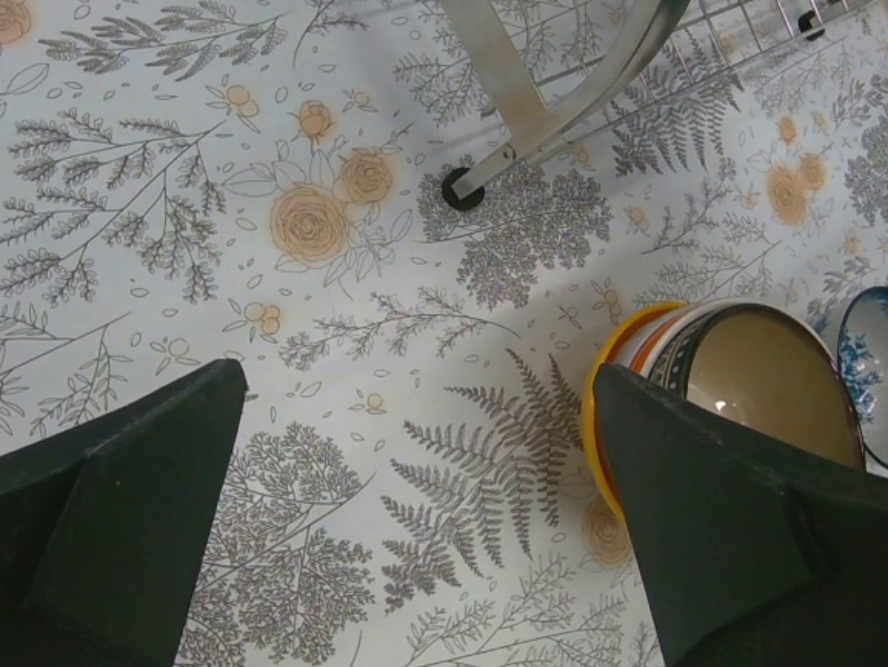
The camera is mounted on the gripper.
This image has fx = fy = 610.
Q1. If the blue-patterned bowl at column 882, row 347 were knocked straight sideways toward the closer of the photo's left and right edges, which edge would it head for, left or right?
Options: right | left
A1. right

Q2. Turning the image 90 degrees clockwise, in which half would the blue-patterned bowl at column 882, row 347 land, bottom or top?
Options: bottom | top
A2. bottom

